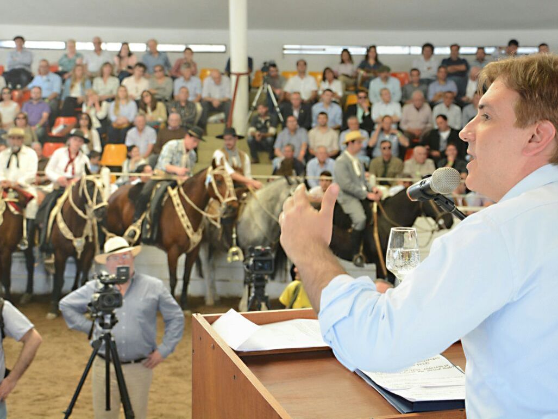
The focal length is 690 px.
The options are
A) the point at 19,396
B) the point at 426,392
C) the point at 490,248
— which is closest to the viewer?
the point at 490,248

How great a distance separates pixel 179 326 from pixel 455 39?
38.9 feet

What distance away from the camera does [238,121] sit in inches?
484

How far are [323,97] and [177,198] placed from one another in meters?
4.46

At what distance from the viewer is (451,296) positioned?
1075 millimetres

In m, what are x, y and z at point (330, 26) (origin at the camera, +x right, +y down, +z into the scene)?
(1.09, -3.88, 14.75)

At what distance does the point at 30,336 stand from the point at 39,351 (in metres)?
2.94

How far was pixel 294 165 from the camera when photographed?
11.1 m

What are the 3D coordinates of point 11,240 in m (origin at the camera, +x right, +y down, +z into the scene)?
(-3.49, 0.41, 9.13)

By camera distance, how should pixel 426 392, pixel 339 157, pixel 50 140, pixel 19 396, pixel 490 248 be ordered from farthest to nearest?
pixel 50 140 → pixel 339 157 → pixel 19 396 → pixel 426 392 → pixel 490 248

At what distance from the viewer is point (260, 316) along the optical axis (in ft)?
7.09

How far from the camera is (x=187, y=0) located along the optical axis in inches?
532

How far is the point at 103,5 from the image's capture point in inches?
547

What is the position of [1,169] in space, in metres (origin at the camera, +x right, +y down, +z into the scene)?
(-3.86, -0.56, 9.75)

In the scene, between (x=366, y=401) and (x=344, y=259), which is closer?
(x=366, y=401)

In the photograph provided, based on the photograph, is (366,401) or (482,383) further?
(366,401)

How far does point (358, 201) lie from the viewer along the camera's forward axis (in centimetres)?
887

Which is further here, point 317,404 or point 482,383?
point 317,404

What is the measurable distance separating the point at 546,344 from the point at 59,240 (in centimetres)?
864

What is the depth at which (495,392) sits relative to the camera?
3.71ft

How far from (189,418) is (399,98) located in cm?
865

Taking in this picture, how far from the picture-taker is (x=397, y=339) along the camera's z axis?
109 cm

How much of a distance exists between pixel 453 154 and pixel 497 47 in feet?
16.2
